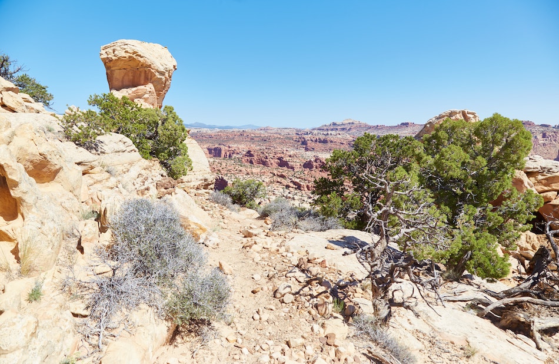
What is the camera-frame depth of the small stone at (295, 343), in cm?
414.1
